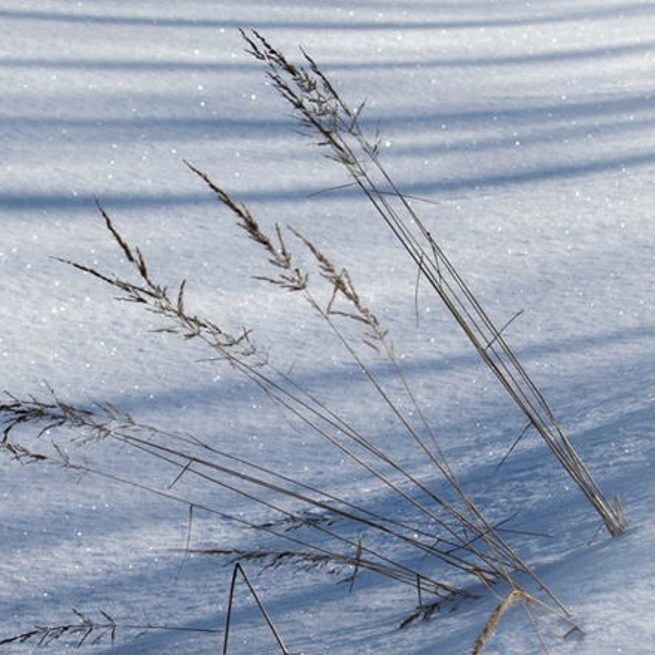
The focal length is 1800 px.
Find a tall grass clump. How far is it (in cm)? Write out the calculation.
Location: (289, 496)
Opposite edges: (104, 210), (575, 627)
Span in pixels = √((575 - 104)² + (627 - 210)²) = 629 px
Actual span ≈ 55.0 cm
Depth = focal length · actual span / span in pixels = 1800 · 55.0 / 629 = 157.4 cm
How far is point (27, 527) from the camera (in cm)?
163.9
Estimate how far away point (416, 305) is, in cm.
189.4
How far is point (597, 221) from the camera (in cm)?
200.1
